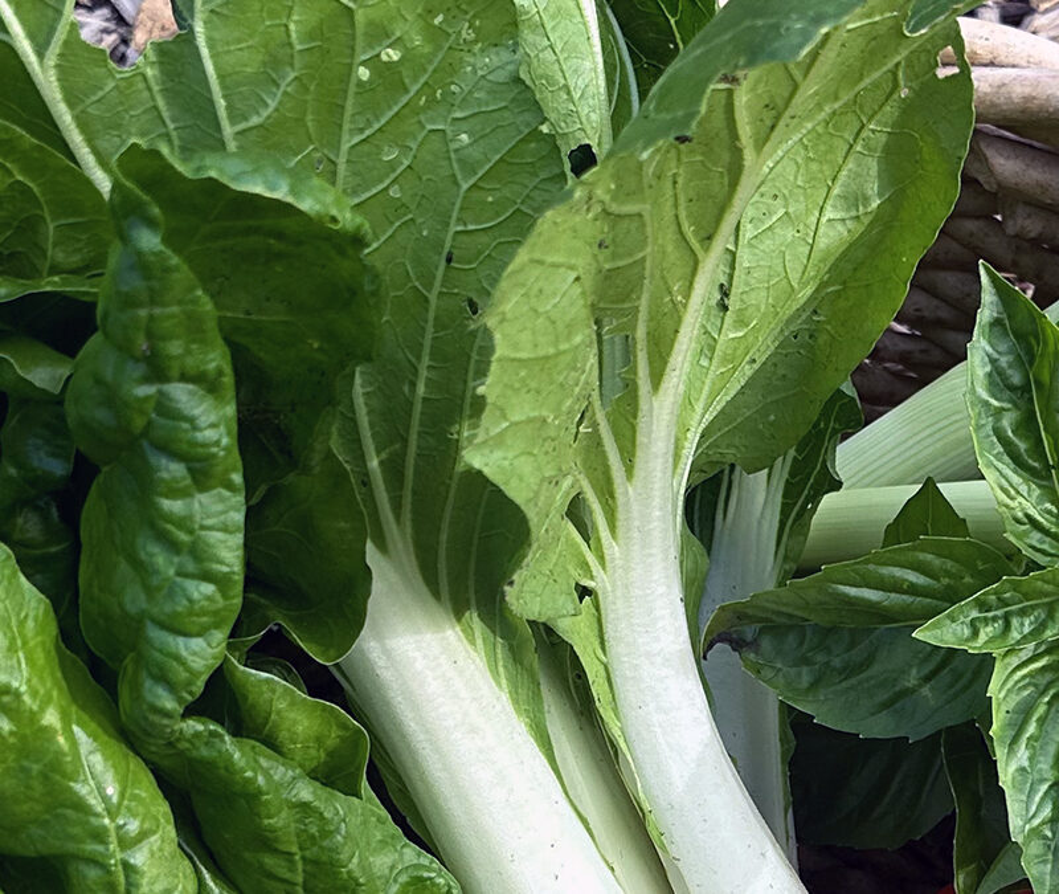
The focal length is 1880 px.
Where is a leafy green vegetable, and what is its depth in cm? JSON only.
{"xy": [158, 480], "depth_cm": 40.4}
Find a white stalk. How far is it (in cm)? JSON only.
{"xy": [723, 665], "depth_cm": 59.5}
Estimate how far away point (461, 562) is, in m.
0.501
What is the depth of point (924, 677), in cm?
54.2
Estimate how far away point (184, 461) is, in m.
0.403
